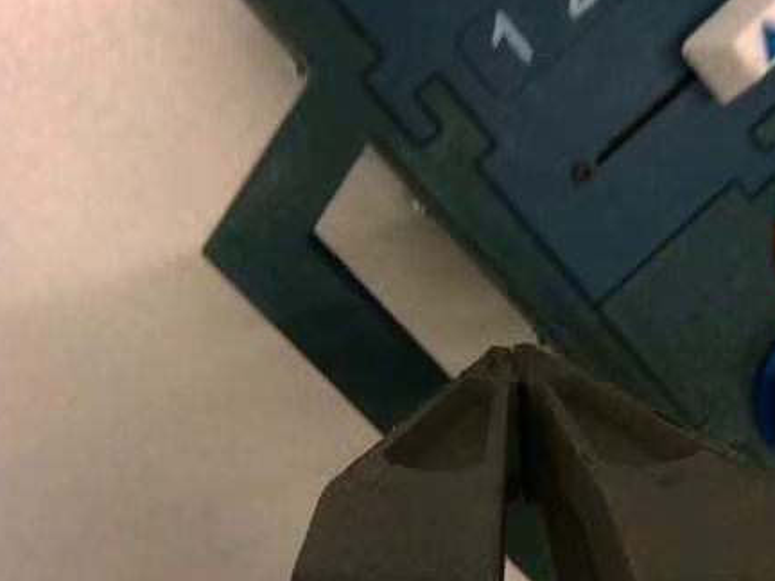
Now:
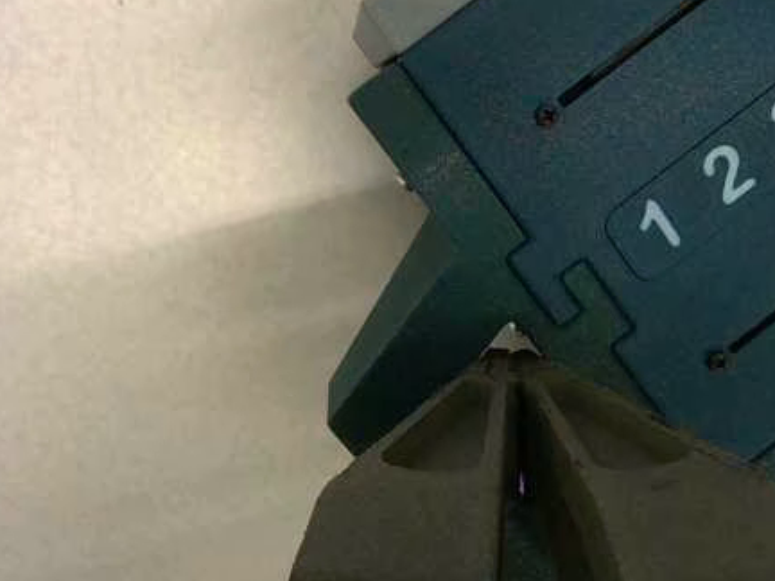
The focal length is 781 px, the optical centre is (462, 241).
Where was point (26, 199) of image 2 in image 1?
out of view
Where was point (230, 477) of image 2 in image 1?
[152, 275]
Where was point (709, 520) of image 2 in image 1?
on the gripper
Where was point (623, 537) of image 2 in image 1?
on the gripper
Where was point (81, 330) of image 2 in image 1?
out of view
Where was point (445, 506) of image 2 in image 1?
on the gripper
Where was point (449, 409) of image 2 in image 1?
on the gripper
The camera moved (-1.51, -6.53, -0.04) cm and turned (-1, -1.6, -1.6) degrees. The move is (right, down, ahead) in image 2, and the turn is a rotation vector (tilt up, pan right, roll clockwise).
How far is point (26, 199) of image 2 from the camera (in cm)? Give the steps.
In image 1: out of view, so can't triangulate
Depth by eye ~ 20.2 cm
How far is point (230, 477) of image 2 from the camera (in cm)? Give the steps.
In image 1: (152, 275)
Lens distortion: small
Corrected for the turn = (152, 275) rotated by (1, 1.6, 1.6) degrees = (176, 253)
Shift in y = 253 - 477 = -224 px
Pixels from centre = 253 - 241 = 12 px
Depth = (focal length * move down - pixels from centre * move ahead) / shift = (781 * (-6.53) - 12 * (-0.04)) / (-224) = (-5099.93 - (-0.48)) / (-224) = -5099.45 / (-224) = 22.8 cm
